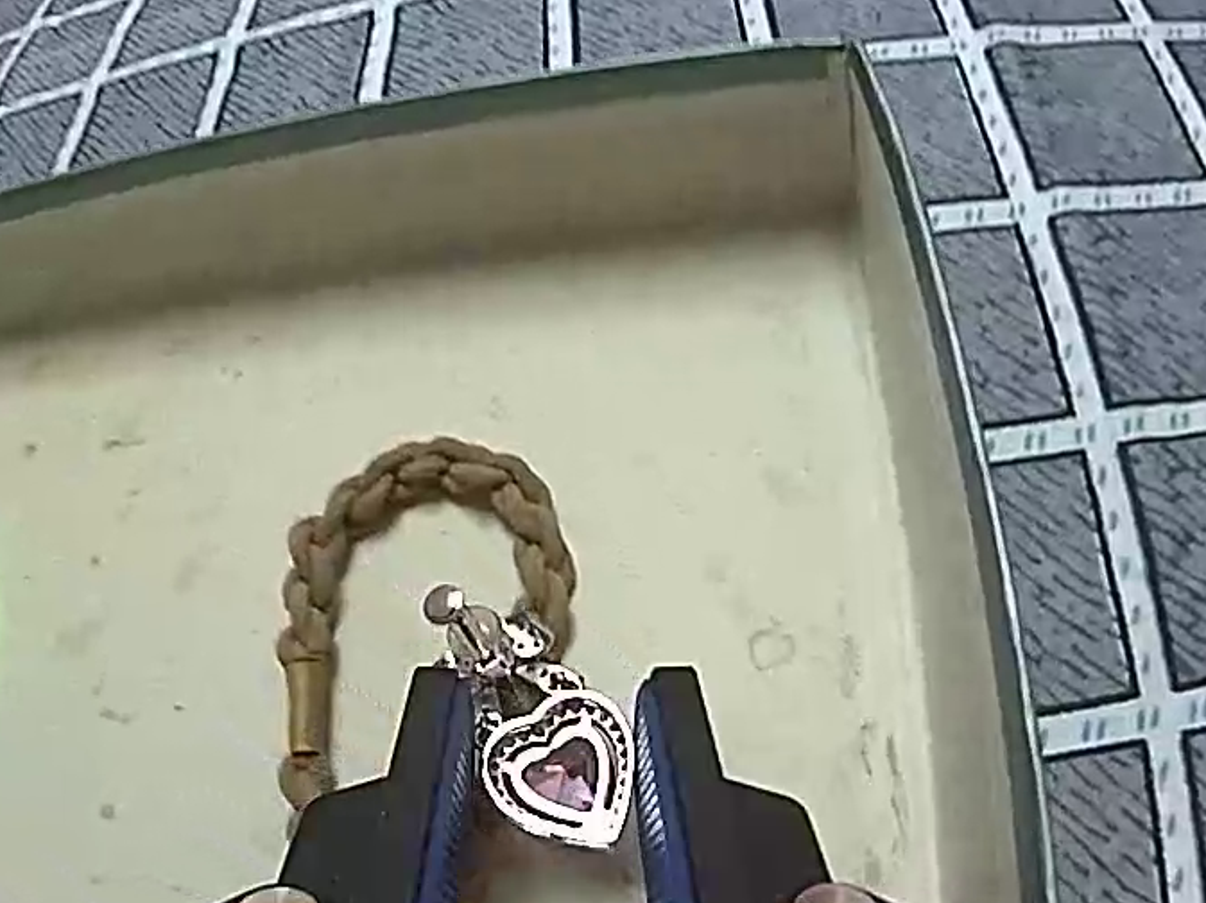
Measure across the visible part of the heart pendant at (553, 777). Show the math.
Actual span: about 1.8 cm
Edges: (550, 839), (558, 688)
Span in pixels = sqrt((558 - 550)^2 + (839 - 688)^2) = 151 px
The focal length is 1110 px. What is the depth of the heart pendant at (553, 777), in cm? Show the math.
Distance = focal length * actual span / span in pixels = 1110 * 1.8 / 151 = 13.2 cm
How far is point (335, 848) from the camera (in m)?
0.09
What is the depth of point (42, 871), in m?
0.14
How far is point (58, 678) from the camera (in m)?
0.16
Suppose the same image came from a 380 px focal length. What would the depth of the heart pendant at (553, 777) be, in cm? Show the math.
Distance = focal length * actual span / span in pixels = 380 * 1.8 / 151 = 4.5 cm
